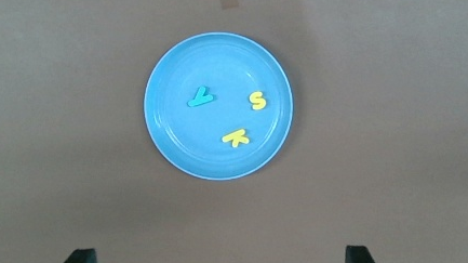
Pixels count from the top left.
[request] Could you tell me the width of the blue plate at pixel [218, 92] (centimetres)?
[reply] 19.8 cm.
